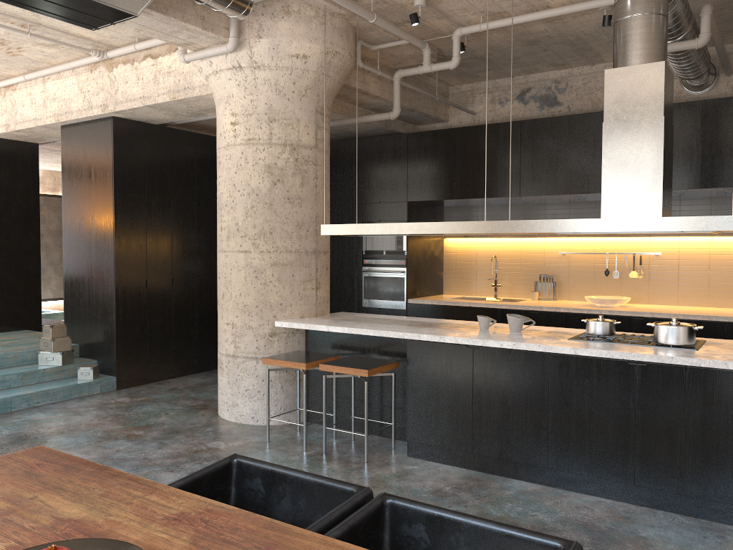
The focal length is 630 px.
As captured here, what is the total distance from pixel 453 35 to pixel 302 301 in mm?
2948

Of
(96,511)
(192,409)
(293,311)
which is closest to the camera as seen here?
(96,511)

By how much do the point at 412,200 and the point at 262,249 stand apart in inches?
110

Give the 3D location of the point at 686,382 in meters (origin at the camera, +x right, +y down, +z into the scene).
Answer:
(1.89, 0.63, 3.75)

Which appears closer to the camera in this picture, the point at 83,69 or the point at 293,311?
the point at 293,311

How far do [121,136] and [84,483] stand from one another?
5.57 meters

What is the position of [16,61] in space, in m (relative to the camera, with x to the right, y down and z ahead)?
(-3.91, -2.38, 7.10)

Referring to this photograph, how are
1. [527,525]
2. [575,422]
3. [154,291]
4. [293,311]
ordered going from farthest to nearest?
[154,291]
[293,311]
[575,422]
[527,525]

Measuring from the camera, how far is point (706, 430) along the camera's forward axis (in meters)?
3.70

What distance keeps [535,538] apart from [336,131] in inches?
286

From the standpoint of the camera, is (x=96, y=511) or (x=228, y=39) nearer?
(x=96, y=511)

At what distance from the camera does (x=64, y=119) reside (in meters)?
7.20

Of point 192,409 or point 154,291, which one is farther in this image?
point 154,291

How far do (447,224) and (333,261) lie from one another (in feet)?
12.8

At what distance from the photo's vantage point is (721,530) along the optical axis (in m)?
3.59

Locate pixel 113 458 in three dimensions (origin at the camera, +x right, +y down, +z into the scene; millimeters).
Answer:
(-1902, 1380, 4773)

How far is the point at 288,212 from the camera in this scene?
5653mm

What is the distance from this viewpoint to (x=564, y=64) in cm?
762

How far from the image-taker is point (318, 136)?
5826 mm

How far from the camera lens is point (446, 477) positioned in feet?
14.5

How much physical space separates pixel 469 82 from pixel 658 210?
16.1 feet

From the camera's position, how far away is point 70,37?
6.27 m

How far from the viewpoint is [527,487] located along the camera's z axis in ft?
13.9
